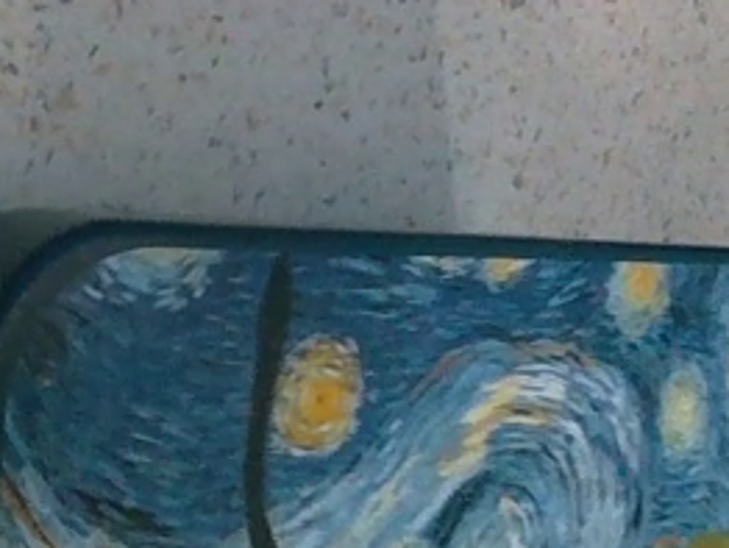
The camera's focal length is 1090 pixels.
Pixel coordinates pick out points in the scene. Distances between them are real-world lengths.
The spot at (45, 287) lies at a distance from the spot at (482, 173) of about 7.4 inches.
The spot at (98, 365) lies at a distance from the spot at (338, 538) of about 1.5 inches.
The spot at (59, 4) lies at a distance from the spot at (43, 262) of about 3.8 inches.
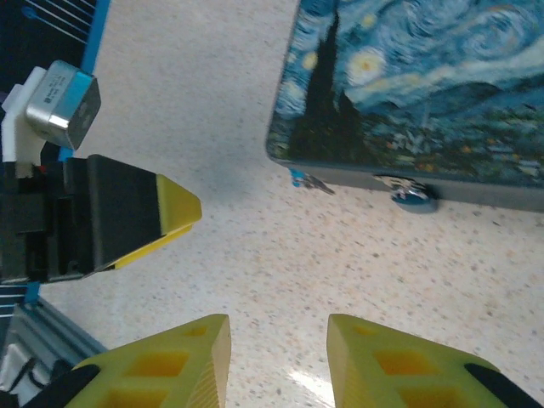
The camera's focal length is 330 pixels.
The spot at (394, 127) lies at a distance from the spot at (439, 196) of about 2.7 inches.
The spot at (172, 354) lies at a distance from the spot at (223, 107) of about 13.1 inches.
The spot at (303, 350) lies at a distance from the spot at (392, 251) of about 4.2 inches.
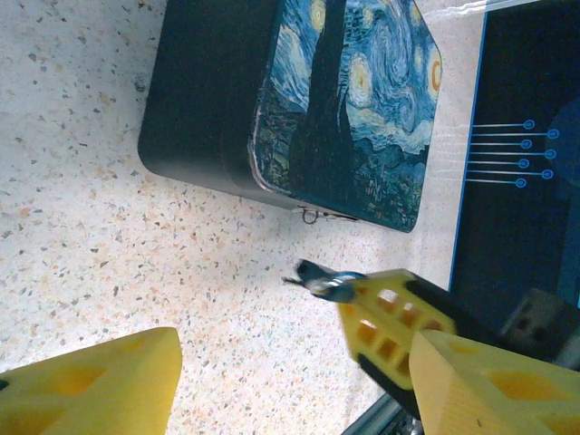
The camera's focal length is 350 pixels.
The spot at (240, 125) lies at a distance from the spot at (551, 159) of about 28.4 inches.
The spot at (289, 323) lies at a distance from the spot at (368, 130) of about 6.4 inches.
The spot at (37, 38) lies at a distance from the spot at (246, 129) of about 3.4 inches.
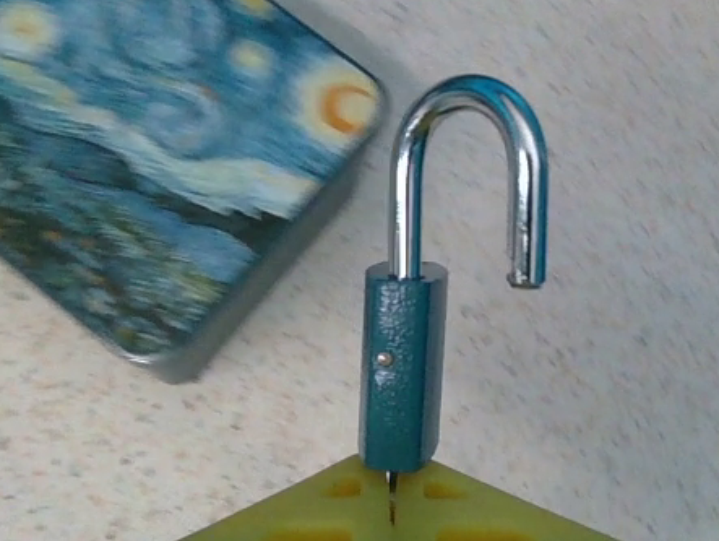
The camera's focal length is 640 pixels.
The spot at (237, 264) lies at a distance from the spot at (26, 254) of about 2.5 inches.
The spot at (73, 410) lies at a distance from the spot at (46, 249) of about 3.4 inches.
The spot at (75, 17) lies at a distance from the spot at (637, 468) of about 11.3 inches.
